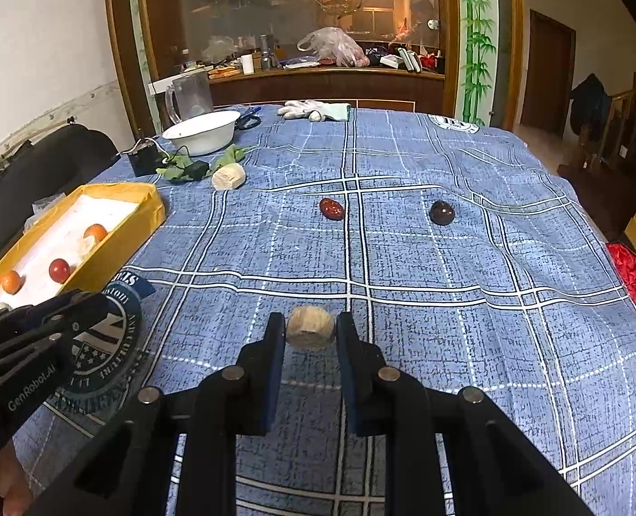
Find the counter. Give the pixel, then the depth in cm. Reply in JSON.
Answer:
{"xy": [448, 279], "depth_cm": 21.9}

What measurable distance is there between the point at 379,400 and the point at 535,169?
51.2 cm

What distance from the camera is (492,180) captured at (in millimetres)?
330

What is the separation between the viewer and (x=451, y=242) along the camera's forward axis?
25.3 centimetres

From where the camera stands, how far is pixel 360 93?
2.671 feet

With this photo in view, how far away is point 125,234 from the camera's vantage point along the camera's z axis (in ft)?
0.797

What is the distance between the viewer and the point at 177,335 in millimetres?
190

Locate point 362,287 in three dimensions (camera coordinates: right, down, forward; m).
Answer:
(0.035, 0.023, 0.219)

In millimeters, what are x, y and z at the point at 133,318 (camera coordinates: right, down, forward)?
(-160, 54, 201)

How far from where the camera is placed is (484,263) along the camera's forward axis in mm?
227

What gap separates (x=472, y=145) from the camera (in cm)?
42.3

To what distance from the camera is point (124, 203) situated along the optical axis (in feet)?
1.071

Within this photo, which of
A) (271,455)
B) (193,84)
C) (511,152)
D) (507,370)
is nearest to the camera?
(271,455)

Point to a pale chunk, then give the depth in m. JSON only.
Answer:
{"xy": [310, 327], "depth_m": 0.112}

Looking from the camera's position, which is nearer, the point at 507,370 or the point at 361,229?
the point at 507,370

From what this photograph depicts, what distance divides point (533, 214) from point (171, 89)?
0.717m

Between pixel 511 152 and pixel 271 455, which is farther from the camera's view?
pixel 511 152

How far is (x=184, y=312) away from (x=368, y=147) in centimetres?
37.2
